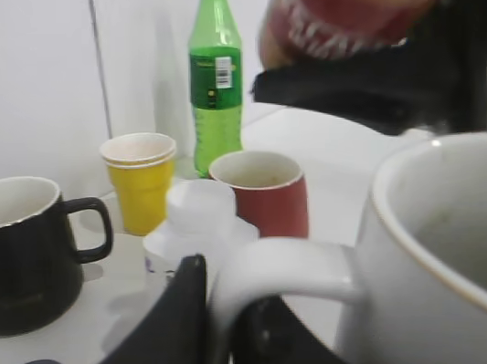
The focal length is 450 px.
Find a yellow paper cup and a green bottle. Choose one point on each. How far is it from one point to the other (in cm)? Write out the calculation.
Yellow paper cup: pixel (150, 162), depth ≈ 40.7 cm
Green bottle: pixel (215, 41), depth ≈ 47.6 cm
Gap across the image ≈ 14.2 cm
Depth gap = 47.6 − 40.7 = 6.9 cm
Distance = √(gap across the image² + depth gap²) = √(14.2² + 6.9²) = 15.8 cm
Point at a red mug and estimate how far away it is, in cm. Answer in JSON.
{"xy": [266, 179], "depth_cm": 40.0}
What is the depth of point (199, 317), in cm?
8.8
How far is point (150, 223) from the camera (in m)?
0.43
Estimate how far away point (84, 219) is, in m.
0.46
